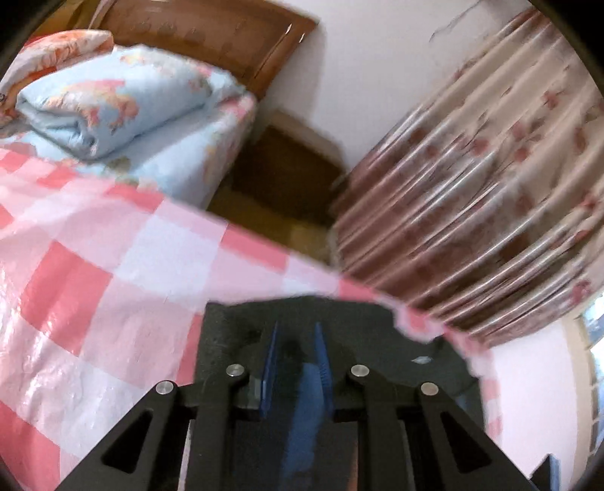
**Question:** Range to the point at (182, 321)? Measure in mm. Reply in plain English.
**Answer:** 113 millimeters from the camera.

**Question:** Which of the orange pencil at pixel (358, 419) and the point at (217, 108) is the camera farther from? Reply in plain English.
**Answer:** No orange pencil in view, so I can't say.

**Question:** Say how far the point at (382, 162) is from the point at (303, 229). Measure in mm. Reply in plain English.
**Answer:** Best guess: 561 millimeters.

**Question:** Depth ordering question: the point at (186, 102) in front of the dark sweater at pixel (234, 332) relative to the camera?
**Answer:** no

